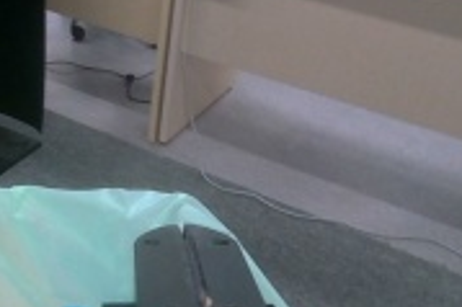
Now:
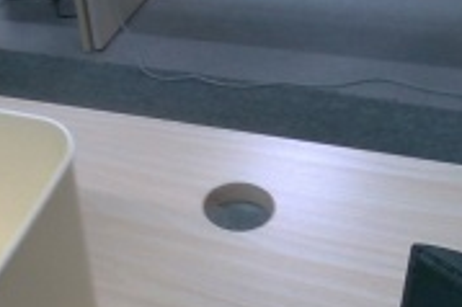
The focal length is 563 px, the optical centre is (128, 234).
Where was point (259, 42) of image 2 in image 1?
[318, 173]
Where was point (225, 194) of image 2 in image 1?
out of view
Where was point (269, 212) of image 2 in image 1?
out of view
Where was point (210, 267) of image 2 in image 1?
out of view
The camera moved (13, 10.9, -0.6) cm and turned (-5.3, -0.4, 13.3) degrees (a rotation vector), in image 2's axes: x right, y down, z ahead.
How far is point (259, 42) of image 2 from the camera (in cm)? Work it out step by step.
Match in image 1: (318, 173)
Lens distortion: small
Without the rotation = (318, 173) rotated by (5.3, 0.4, -13.3) degrees = (300, 76)
Disparity in x = 300 − 259 = 41 px
Pixels from centre = 300 − 128 = 172 px
Depth = (focal length × move right − pixels from centre × move ahead) ÷ disparity = (563 × 13 − 172 × (-0.6)) ÷ 41 = (7319 − (-103.2)) ÷ 41 = 7422.2 ÷ 41 = 181.0 cm
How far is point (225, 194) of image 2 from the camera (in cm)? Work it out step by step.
Match in image 1: out of view, so can't triangulate
Depth ≈ 41.5 cm
